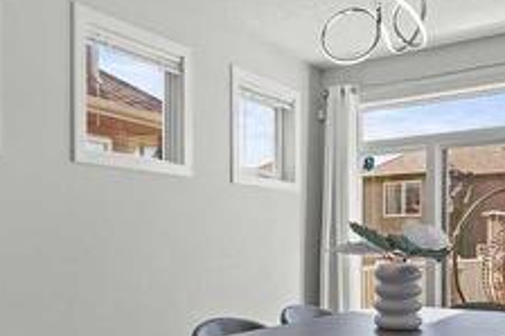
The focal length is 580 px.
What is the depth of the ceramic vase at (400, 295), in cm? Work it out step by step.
Edges: (397, 259), (397, 331)
Physical span ≈ 27.6 cm
Apparent span = 331 − 259 = 72 px
Distance from the camera = focal length × physical span ÷ apparent span = 580 × 27.6 ÷ 72 = 222.3 cm
